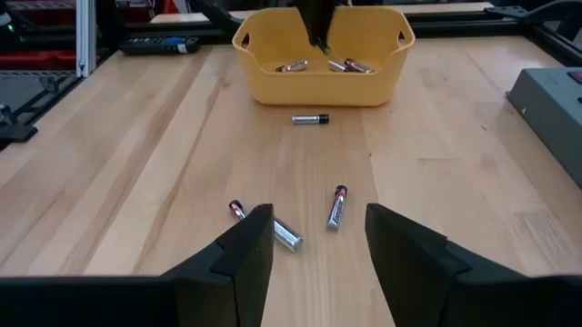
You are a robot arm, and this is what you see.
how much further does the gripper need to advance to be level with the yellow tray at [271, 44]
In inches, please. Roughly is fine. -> 14 inches
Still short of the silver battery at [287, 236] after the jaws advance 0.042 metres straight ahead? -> Yes
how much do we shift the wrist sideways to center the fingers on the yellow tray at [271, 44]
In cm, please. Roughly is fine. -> Left 4 centimetres
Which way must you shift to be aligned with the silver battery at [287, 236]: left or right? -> Left
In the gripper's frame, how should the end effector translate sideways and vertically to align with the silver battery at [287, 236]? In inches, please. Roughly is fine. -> Left 1 inch; down 3 inches
